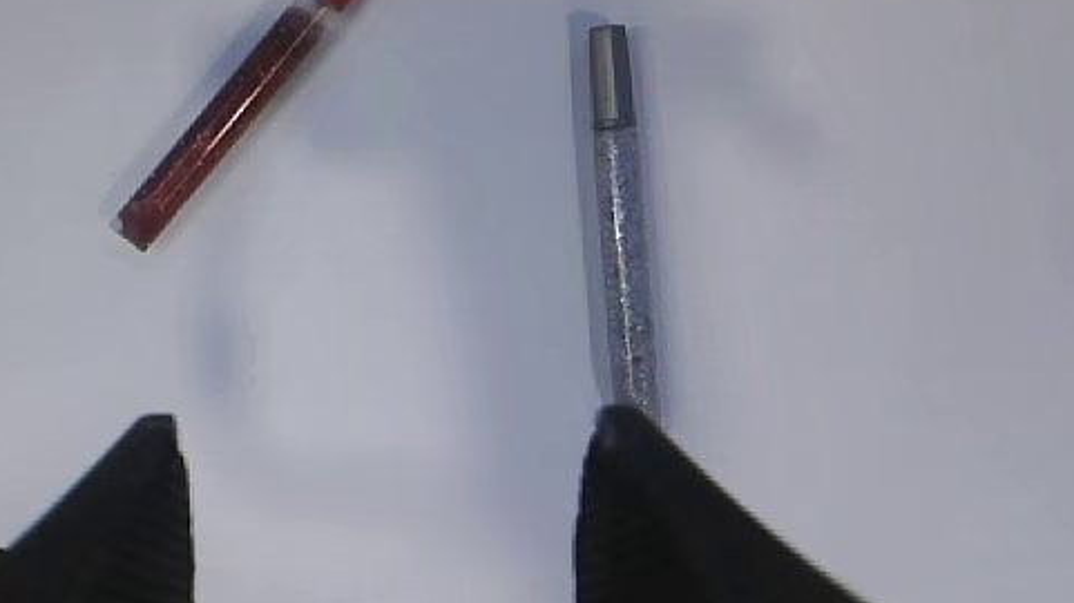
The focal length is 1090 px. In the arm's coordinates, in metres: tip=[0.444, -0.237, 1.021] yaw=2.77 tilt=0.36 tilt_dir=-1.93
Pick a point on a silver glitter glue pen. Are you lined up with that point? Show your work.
Silver glitter glue pen: at (615, 110)
Spot straight below the gripper: (368, 240)
Offset right in the picture ≈ 0.077 m
Offset up in the picture ≈ 0.041 m
Picture right, in the arm's axes = (cos(yaw), sin(yaw)) = (cos(2.77), sin(2.77)) = (-0.932, 0.363)
Picture up, in the arm's axes = (-sin(yaw), cos(yaw)) = (-0.363, -0.932)
Move = offset right · picture right + offset up · picture up = 0.077 · (-0.932, 0.363) + 0.041 · (-0.363, -0.932) = (-0.087, -0.010) m
New position = tip + move = (0.444, -0.237) + (-0.087, -0.010) = (0.357, -0.247) m
Distance to move = √((-0.087)² + (-0.010)²) = 0.088 m
Lined up (within 0.02 m)? 0.088 ≥ 0.02, so no
